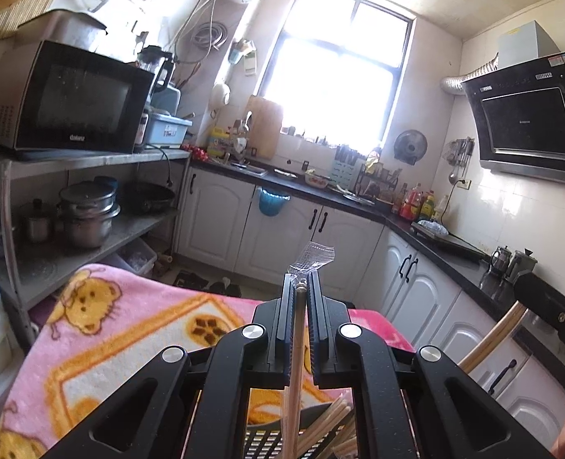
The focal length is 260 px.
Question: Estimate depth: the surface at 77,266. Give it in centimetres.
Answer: 63.5 centimetres

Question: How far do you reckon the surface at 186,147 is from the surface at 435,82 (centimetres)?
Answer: 211.7 centimetres

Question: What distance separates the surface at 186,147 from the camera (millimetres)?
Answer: 1367 millimetres

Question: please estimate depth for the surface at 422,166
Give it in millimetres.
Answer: 1885 millimetres

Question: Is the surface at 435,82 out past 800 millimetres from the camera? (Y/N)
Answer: Y

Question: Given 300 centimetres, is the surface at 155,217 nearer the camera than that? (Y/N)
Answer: Y

